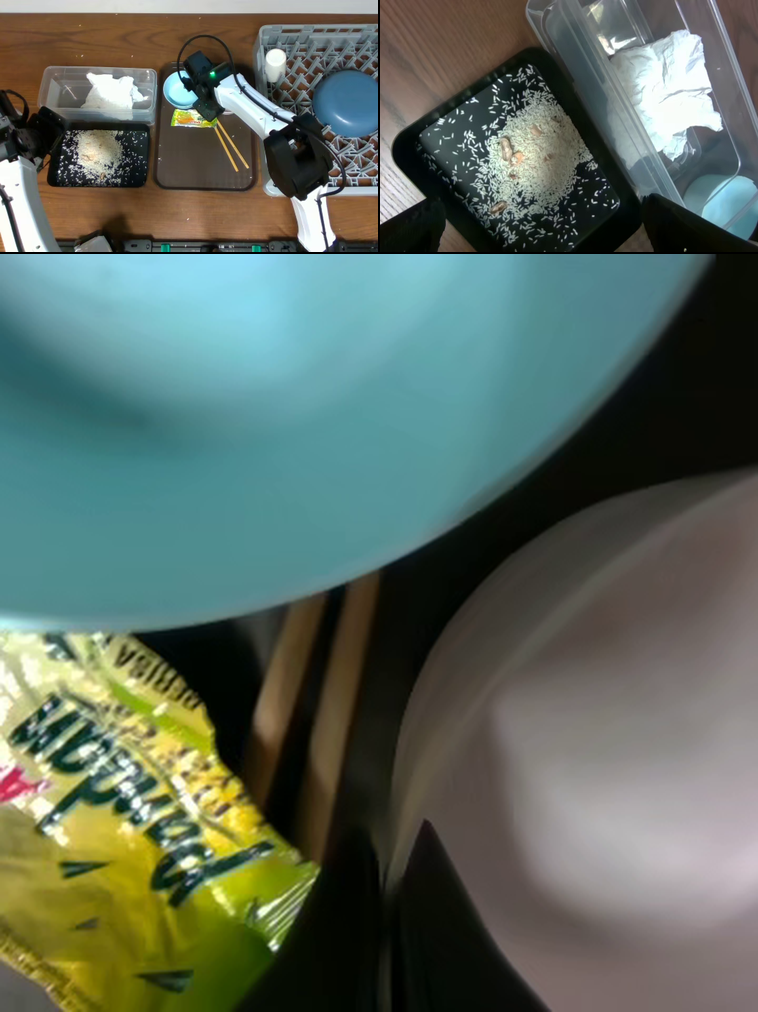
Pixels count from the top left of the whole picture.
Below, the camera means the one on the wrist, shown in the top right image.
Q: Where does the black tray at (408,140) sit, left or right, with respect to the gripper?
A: Left
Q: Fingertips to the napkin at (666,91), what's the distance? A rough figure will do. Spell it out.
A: Twenty-seven centimetres
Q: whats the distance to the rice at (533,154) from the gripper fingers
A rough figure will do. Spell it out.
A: Nineteen centimetres
